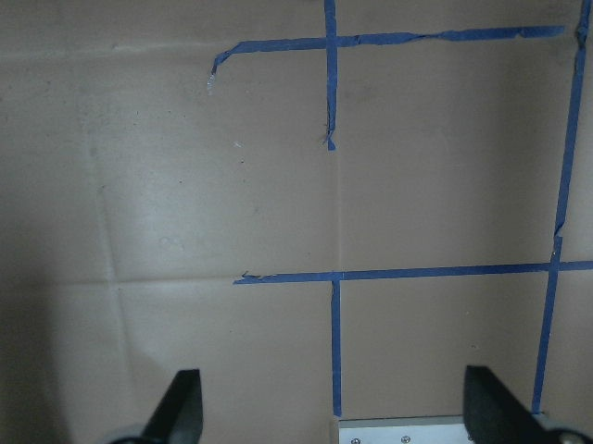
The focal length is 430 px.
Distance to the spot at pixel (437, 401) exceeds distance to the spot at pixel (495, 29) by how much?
~0.118 m
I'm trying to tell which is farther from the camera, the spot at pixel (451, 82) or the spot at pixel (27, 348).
the spot at pixel (27, 348)
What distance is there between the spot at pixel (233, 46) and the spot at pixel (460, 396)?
~0.471 m
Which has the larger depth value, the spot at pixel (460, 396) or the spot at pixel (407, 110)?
the spot at pixel (460, 396)
